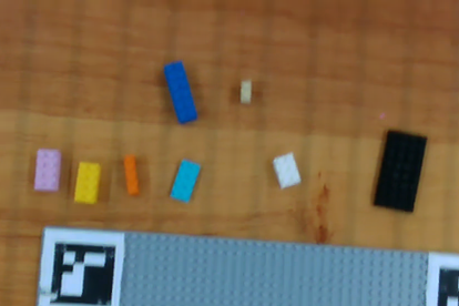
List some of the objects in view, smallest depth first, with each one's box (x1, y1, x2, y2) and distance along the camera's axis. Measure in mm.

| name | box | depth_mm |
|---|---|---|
| yellow lego brick | [74, 162, 101, 204] | 411 |
| pink lego brick | [34, 149, 61, 192] | 411 |
| orange lego brick | [124, 155, 140, 195] | 411 |
| white lego brick | [241, 80, 252, 104] | 412 |
| blue lego brick | [164, 61, 197, 124] | 413 |
| white lego brick | [273, 153, 300, 190] | 414 |
| blue lego brick | [171, 160, 201, 203] | 416 |

